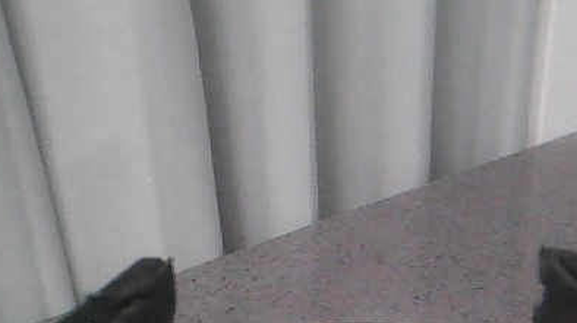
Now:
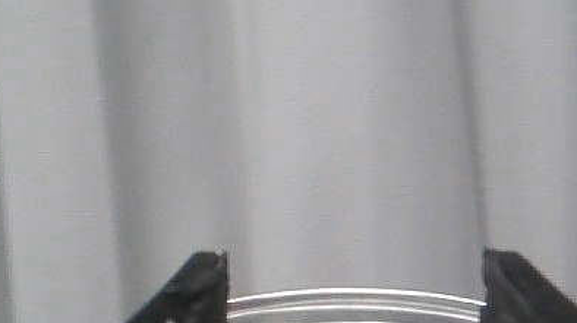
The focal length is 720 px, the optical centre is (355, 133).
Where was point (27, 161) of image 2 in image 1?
out of view
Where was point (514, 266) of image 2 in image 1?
on the gripper
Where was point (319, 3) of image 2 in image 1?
out of view
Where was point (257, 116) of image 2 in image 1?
out of view
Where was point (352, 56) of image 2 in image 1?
out of view
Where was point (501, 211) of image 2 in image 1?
out of view
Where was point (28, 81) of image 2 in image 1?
out of view
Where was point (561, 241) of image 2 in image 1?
[131, 35]
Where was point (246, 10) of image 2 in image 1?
out of view
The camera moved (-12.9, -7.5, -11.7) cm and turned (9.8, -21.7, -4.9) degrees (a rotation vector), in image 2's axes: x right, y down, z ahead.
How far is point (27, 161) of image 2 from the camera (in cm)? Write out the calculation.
In image 1: out of view, so can't triangulate
Estimated depth: about 48.5 cm
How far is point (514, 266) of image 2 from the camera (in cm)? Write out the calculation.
In image 1: it moves with the camera, so can't triangulate
Estimated depth: about 10.8 cm
